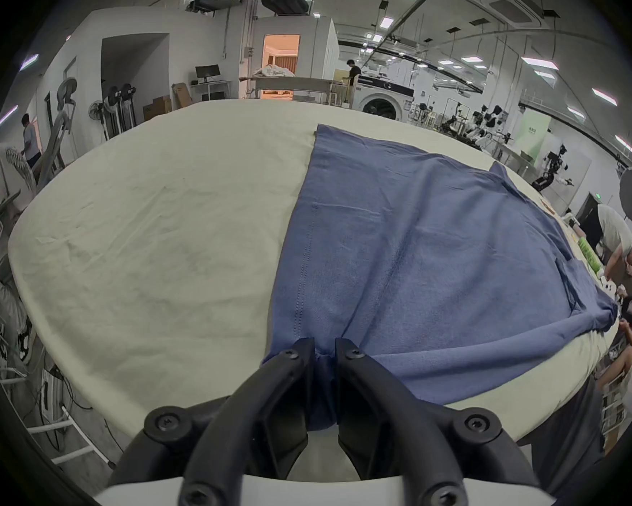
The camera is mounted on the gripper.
So how far away from us is the surface at (246,269) in this picture?
A: 134 mm B: 247 mm
A

Report the depth value at the surface at (315,115).
A: 557 mm B: 266 mm C: 1165 mm
A

How much farther away does the surface at (206,155) sit than the surface at (415,344)?
A: 510 mm B: 257 mm C: 130 mm D: 65 mm
C

Can you tell if the surface at (482,119) is more than 6700 mm away from the camera?
A: No B: Yes
A

Is the separation between the surface at (364,230) and the camera under 110 mm?
A: Yes B: No
B

what is distance between the surface at (246,269) and the surface at (364,230)
A: 104 mm B: 52 mm C: 418 mm D: 209 mm
A

What's the camera's distance to the surface at (205,319)?
A: 106 mm B: 165 mm
A

